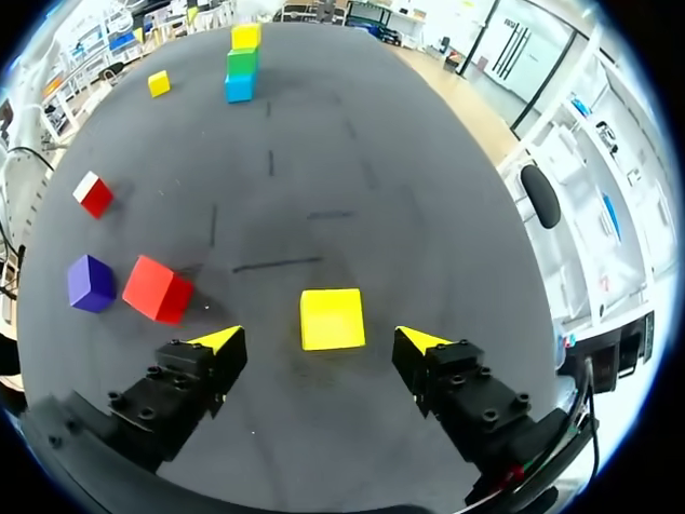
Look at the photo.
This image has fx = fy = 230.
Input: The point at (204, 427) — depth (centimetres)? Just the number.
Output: 9.3
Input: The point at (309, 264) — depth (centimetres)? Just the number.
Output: 14.9
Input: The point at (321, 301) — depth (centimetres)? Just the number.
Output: 11.8
